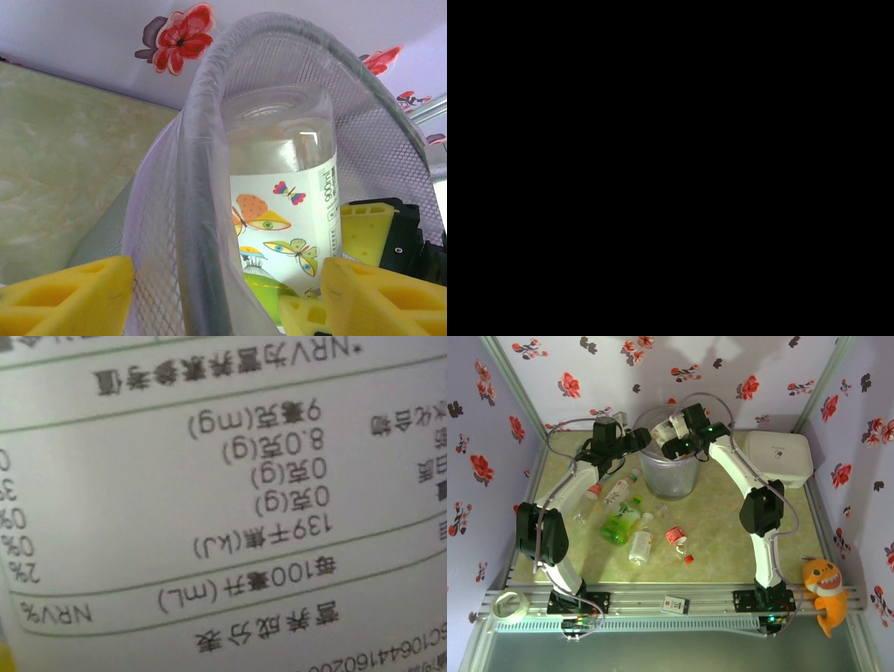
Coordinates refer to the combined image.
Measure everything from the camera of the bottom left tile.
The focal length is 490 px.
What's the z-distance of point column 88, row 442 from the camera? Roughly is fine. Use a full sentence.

From the lens, point column 88, row 442 is about 6 centimeters away.

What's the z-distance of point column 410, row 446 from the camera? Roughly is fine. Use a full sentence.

From the lens, point column 410, row 446 is about 6 centimeters away.

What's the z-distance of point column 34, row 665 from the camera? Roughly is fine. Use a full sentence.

From the lens, point column 34, row 665 is about 7 centimeters away.

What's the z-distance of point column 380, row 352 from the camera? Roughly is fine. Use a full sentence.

From the lens, point column 380, row 352 is about 6 centimeters away.

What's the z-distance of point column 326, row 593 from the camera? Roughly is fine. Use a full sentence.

From the lens, point column 326, row 593 is about 7 centimeters away.

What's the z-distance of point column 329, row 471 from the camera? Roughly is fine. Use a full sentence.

From the lens, point column 329, row 471 is about 6 centimeters away.

